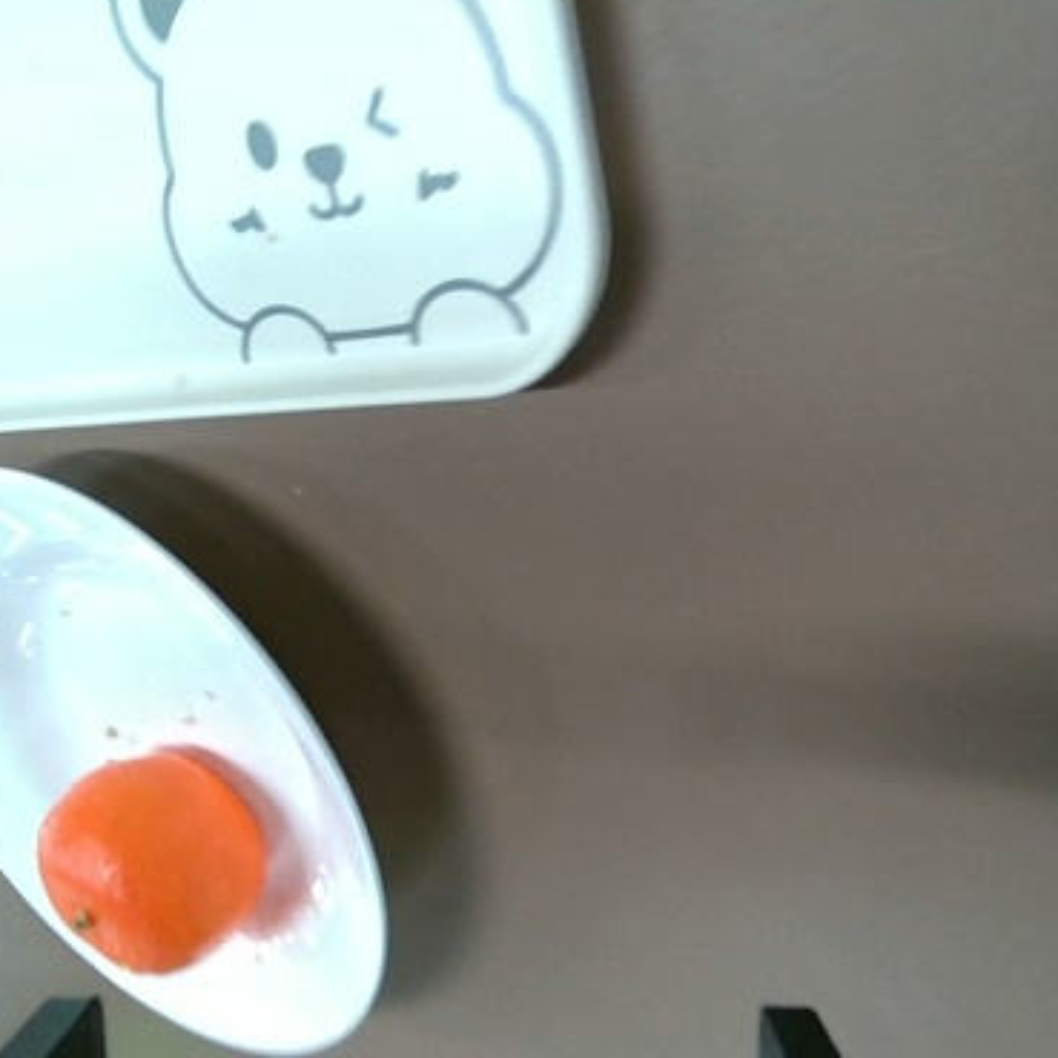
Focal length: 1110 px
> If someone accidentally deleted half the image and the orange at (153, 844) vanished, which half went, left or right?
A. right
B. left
B. left
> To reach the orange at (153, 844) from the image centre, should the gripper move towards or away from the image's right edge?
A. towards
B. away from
B. away from
